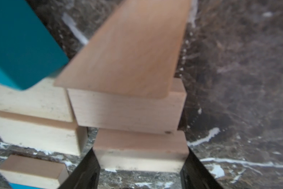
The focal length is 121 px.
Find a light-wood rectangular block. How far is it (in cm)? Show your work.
Pixel: (136, 141)
Edge pixels: (92, 149), (188, 152)
Span in pixels = √((188 - 92)² + (152 - 149)²) = 96 px
Real span ≈ 6.1 cm
Depth = focal length × real span / span in pixels = 121 × 6.1 / 96 = 7.7 cm
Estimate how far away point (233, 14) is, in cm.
5.2
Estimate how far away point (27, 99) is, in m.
0.068
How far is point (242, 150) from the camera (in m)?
0.097
